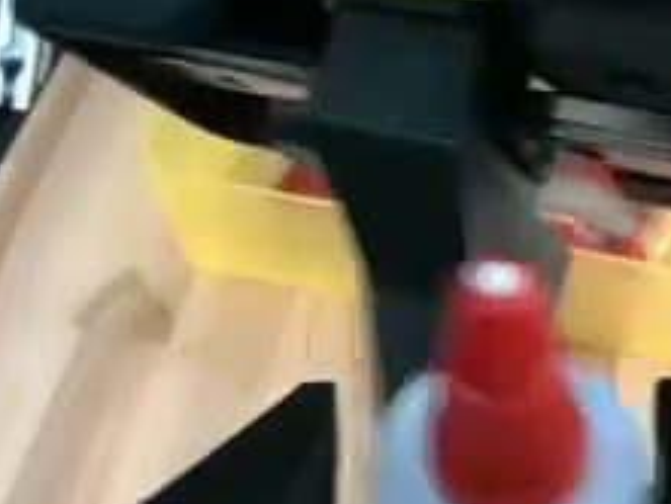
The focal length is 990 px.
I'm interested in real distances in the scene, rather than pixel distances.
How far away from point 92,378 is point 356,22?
281mm

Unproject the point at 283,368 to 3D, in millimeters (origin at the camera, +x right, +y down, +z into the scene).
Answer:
(-19, 45, 386)

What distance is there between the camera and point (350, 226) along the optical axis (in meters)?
0.126

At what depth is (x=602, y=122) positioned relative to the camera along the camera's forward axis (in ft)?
0.414

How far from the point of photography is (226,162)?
16.31 inches

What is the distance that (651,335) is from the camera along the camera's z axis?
1.242 ft

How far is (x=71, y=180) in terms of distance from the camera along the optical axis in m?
0.437

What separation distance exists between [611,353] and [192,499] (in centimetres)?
33.9

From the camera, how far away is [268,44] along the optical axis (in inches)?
5.51

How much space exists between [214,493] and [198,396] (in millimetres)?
304

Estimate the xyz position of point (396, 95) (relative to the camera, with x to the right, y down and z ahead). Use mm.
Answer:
(7, -19, 118)

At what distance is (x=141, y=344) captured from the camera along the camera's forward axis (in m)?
0.390

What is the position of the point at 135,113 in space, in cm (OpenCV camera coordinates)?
(-9.0, -6.3, 46.2)

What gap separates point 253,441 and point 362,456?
0.280 m

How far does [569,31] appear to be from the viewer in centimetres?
10.7

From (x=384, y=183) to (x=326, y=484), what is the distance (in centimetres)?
3.9

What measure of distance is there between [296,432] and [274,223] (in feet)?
0.916

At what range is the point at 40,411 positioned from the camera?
0.371m
